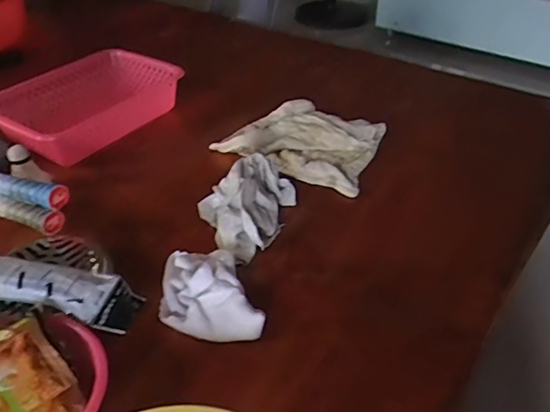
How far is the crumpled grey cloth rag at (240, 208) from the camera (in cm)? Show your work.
Edge pixels: (279, 173), (216, 243)
True span ≈ 12.9 cm
Span in pixels = √((279 − 216)² + (243 − 173)²) = 94 px
Focal length ≈ 490 px
Depth = focal length × true span / span in pixels = 490 × 12.9 / 94 = 67.2 cm
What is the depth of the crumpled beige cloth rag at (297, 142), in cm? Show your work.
Edge pixels: (209, 145), (357, 196)
True span ≈ 26.5 cm
Span in pixels = √((357 − 209)² + (196 − 145)²) = 157 px
Depth = focal length × true span / span in pixels = 490 × 26.5 / 157 = 82.7 cm
